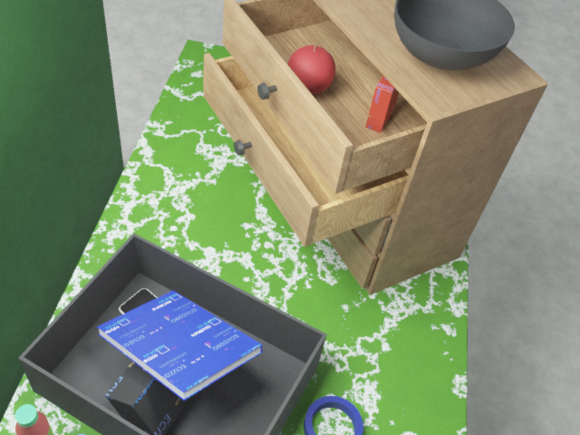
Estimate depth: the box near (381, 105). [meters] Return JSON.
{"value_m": 1.067}

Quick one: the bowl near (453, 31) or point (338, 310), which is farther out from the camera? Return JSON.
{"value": "point (338, 310)"}

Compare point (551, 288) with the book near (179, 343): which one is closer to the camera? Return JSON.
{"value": "book near (179, 343)"}

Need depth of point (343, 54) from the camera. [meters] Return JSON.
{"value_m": 1.237}

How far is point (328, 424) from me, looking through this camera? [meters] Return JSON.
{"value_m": 1.143}

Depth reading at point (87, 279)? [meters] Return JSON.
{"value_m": 1.276}

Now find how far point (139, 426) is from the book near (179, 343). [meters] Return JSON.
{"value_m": 0.156}

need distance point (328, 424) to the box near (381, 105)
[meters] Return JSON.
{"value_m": 0.547}

